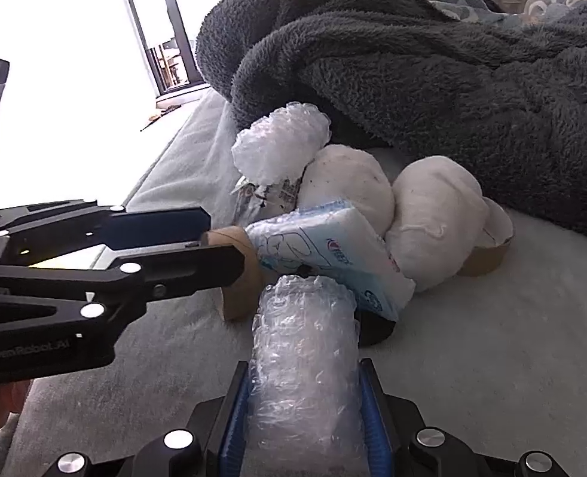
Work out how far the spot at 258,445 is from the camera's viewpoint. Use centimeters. 8.9 cm.
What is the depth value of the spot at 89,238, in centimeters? 16.3 cm.
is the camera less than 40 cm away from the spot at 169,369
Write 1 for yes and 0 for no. 1
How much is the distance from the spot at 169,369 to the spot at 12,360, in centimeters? 9.1 cm.
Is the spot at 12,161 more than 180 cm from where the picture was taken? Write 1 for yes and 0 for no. 0
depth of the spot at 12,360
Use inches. 3.0 in.
